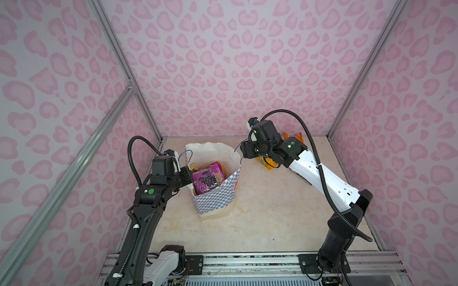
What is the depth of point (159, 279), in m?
0.515
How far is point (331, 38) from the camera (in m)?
0.820
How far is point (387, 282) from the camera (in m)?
0.721
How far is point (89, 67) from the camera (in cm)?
68.7
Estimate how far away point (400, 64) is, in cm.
74.8
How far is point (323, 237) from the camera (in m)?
0.830
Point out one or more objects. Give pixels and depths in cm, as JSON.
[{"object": "purple grape candy bag", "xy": [204, 180], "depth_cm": 79.6}, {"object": "right aluminium corner post", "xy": [400, 5], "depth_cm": 70.0}, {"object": "aluminium base rail", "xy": [218, 266], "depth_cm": 76.0}, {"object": "diagonal aluminium frame bar", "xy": [56, 192], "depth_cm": 53.5}, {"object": "aluminium corner frame post", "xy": [111, 34], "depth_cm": 75.7}]
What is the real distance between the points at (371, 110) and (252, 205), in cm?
77.6
